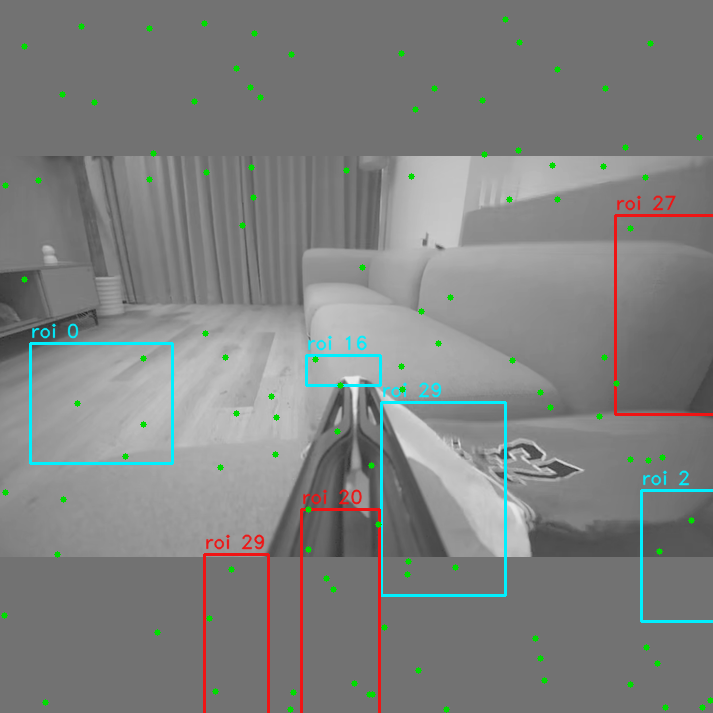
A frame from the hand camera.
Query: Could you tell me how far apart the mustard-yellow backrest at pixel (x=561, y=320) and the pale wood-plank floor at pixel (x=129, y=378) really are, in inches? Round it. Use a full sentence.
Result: The real-world distance between the mustard-yellow backrest at pixel (x=561, y=320) and the pale wood-plank floor at pixel (x=129, y=378) is approximately 69 inches.
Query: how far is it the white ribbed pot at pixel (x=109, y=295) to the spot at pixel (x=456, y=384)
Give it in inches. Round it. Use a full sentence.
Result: From the white ribbed pot at pixel (x=109, y=295) to the spot at pixel (x=456, y=384) it is 120 inches.
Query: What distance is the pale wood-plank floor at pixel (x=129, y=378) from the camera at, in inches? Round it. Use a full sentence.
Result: The camera sees the pale wood-plank floor at pixel (x=129, y=378) at a depth of 52 inches.
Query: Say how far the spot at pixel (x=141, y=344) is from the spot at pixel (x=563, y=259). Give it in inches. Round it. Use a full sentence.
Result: A straight line from the spot at pixel (x=141, y=344) to the spot at pixel (x=563, y=259) would be 88 inches long.
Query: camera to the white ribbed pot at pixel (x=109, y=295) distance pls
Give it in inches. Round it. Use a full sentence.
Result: The depth of the white ribbed pot at pixel (x=109, y=295) is 94 inches.
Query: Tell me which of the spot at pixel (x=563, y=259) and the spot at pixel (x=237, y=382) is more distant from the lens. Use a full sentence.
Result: Of the two, the spot at pixel (x=563, y=259) and the spot at pixel (x=237, y=382), the farther is the spot at pixel (x=237, y=382).
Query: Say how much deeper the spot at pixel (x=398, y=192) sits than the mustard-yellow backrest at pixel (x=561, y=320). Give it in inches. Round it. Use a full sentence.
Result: Compared with the mustard-yellow backrest at pixel (x=561, y=320), the spot at pixel (x=398, y=192) is farther from the lens by 80 inches.
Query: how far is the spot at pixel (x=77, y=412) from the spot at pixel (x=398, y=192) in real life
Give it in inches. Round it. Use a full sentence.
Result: The straight-line distance between the spot at pixel (x=398, y=192) and the spot at pixel (x=77, y=412) is 114 inches.
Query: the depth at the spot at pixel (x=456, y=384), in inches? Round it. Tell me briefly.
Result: The depth of the spot at pixel (x=456, y=384) is 24 inches.
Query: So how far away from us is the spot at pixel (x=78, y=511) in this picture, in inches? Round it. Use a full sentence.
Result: The spot at pixel (x=78, y=511) has a depth from the camera of 10 inches.
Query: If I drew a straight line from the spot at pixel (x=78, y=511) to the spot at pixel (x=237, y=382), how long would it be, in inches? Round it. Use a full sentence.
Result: Taking depth into account, the spot at pixel (x=78, y=511) and the spot at pixel (x=237, y=382) are 45 inches apart.
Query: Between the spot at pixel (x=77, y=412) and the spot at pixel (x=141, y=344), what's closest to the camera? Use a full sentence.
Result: Between the spot at pixel (x=77, y=412) and the spot at pixel (x=141, y=344), the one more in the foreground is the spot at pixel (x=77, y=412).
